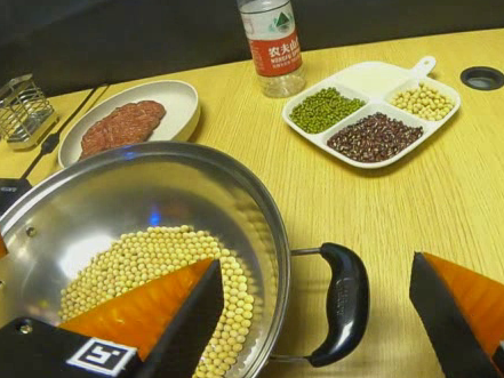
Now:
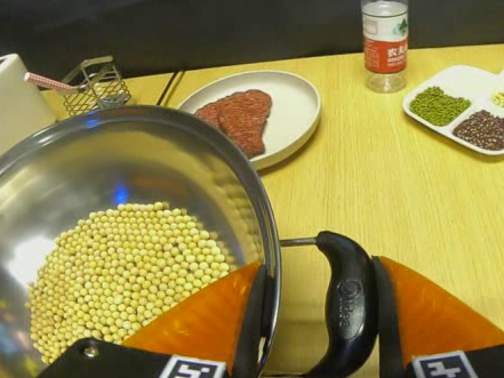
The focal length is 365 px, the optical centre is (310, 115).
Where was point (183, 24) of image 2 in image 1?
[100, 38]
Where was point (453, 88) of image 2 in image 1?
[350, 88]
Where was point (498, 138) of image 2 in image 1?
[384, 147]
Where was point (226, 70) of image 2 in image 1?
[138, 82]
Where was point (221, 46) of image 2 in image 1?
[136, 57]
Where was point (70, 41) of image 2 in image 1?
[12, 60]
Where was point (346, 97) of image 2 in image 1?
[238, 105]
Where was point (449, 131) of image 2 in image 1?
[324, 140]
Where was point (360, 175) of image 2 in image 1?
hidden
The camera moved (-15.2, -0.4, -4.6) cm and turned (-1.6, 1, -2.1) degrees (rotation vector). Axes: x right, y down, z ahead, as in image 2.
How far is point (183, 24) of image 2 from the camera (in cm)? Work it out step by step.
In image 1: (100, 38)
Lens distortion: too large to triangulate
Estimated depth ≈ 58.9 cm
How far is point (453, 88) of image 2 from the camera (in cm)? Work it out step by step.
In image 1: (350, 88)
Lens distortion: too large to triangulate
Estimated depth ≈ 46.8 cm
